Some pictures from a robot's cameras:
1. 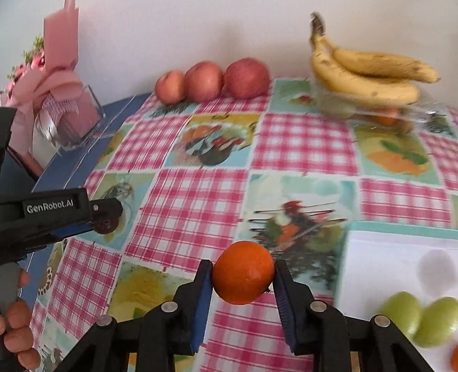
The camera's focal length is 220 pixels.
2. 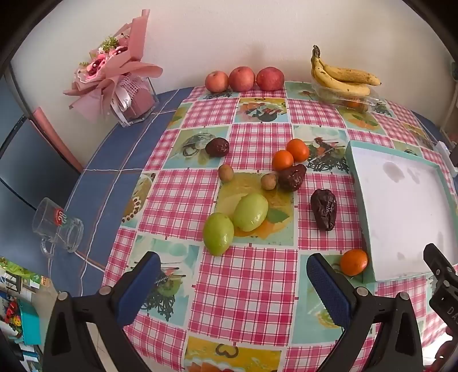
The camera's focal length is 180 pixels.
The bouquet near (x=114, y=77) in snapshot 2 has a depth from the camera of 9.7 in.
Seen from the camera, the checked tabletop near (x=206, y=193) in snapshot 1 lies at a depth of 9.6 in.
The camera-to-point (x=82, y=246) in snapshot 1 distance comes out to 9.6 in.
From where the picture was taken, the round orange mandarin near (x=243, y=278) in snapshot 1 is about 3.9 in away.
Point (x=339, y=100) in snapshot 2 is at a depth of 12.6 in.
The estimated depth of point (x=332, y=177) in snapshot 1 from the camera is 8.4 in.
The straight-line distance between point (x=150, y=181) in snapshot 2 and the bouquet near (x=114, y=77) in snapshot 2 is 10.3 in.
